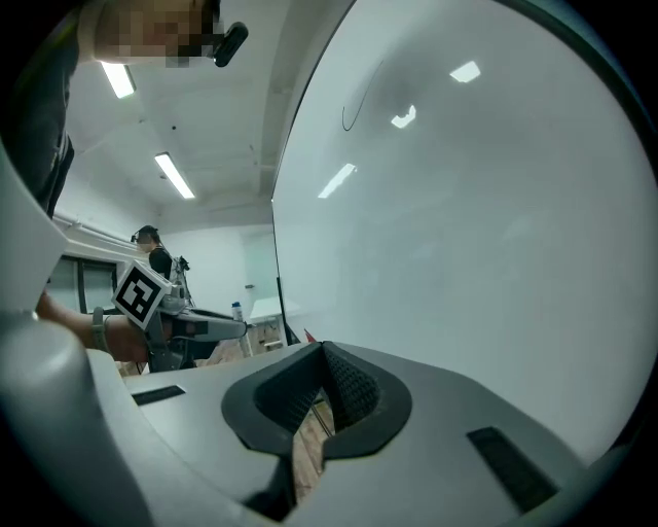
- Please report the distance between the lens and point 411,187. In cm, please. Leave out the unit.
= 13.6
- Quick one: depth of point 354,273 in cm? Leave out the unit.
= 24.3
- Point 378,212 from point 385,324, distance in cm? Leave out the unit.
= 14.4
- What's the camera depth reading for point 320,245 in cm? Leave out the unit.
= 35.0
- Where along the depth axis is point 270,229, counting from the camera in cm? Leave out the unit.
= 363.5
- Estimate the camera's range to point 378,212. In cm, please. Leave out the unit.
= 18.2
